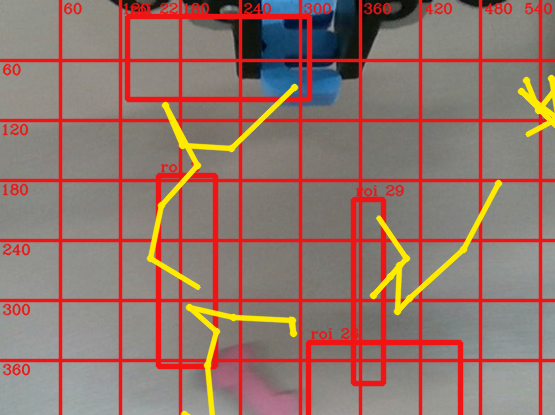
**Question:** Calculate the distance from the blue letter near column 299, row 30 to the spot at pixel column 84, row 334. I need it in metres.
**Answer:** 0.123 meters.

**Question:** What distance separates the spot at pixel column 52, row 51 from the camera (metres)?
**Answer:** 0.207 meters.

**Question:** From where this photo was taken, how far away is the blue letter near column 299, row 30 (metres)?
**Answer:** 0.155 meters.

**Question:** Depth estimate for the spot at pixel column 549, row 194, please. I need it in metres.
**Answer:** 0.205 meters.

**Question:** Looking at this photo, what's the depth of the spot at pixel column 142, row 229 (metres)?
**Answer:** 0.185 meters.

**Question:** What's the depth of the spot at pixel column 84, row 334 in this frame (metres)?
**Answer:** 0.170 meters.

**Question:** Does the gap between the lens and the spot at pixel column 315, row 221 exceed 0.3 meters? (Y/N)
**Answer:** N.

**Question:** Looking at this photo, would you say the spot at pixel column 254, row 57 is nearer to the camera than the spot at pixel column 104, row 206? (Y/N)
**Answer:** Y.

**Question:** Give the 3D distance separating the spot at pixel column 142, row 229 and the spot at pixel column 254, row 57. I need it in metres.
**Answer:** 0.078 meters.

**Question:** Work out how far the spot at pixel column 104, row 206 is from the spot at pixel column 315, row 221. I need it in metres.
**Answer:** 0.080 meters.

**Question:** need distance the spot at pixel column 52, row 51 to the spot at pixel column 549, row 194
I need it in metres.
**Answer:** 0.212 meters.

